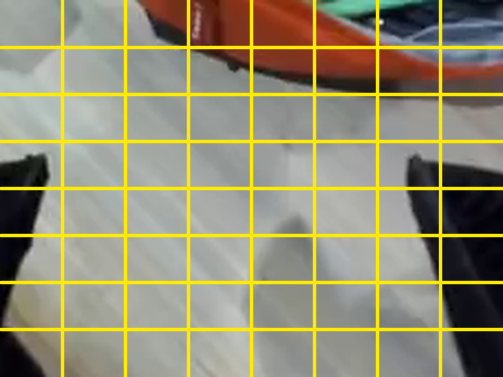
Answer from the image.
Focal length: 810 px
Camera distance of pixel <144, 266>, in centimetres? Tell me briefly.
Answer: Around 47.8 cm.
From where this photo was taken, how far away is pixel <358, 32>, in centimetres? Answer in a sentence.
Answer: The camera is 36.8 cm from pixel <358, 32>.
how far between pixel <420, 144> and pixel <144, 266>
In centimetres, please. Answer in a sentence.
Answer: The distance is about 17.3 cm.
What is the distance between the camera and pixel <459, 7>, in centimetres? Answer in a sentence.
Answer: It's about 40.6 cm away.
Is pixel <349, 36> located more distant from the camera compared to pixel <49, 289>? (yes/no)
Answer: No.
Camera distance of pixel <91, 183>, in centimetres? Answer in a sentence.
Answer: That's 48.5 cm.
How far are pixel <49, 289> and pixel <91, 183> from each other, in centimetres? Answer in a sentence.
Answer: It's about 6.9 cm.
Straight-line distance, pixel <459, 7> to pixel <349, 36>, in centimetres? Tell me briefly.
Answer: Close to 7.3 cm.
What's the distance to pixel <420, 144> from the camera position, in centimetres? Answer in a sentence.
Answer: The depth is 44.5 cm.
